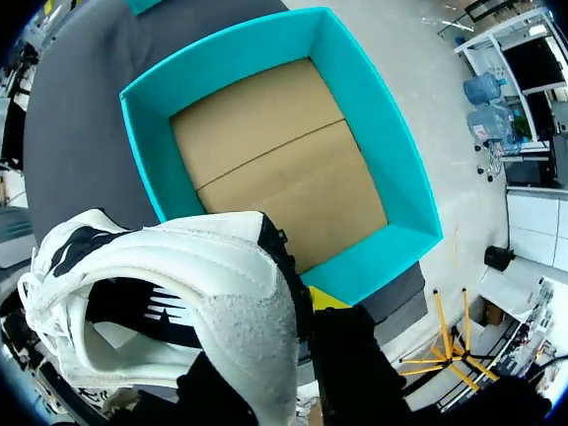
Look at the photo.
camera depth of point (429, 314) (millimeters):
1316
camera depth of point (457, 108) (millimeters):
1147
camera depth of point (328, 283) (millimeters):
279
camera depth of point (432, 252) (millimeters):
1258
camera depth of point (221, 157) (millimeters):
318
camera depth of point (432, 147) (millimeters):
1172
